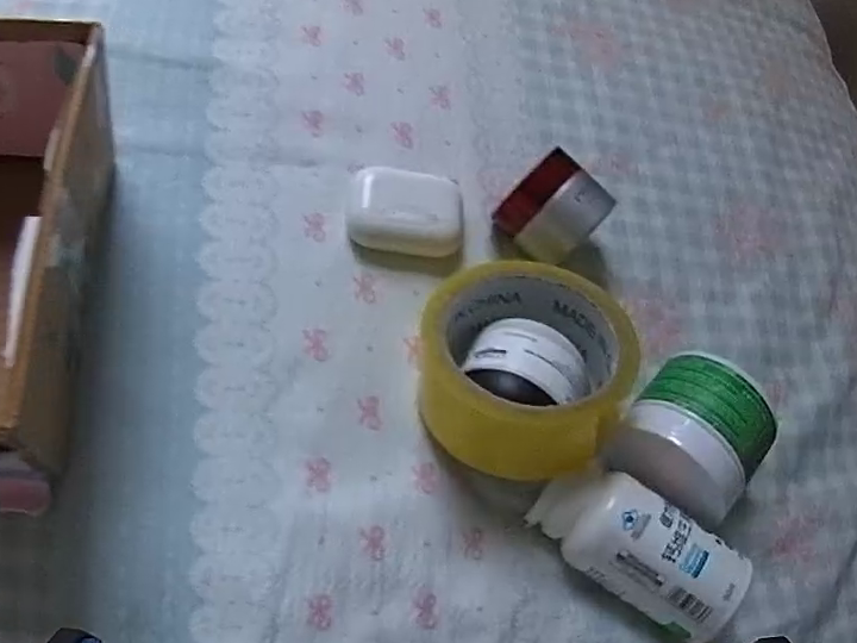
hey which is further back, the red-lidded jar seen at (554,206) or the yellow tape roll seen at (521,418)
The red-lidded jar
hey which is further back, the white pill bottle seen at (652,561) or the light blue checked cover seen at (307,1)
The light blue checked cover
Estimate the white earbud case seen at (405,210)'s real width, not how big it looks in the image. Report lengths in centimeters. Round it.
~6 cm
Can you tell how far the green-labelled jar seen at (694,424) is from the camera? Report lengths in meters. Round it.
~0.31 m
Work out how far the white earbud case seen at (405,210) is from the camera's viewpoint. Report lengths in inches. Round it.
~14 in
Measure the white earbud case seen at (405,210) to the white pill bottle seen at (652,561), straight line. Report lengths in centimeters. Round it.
~20 cm
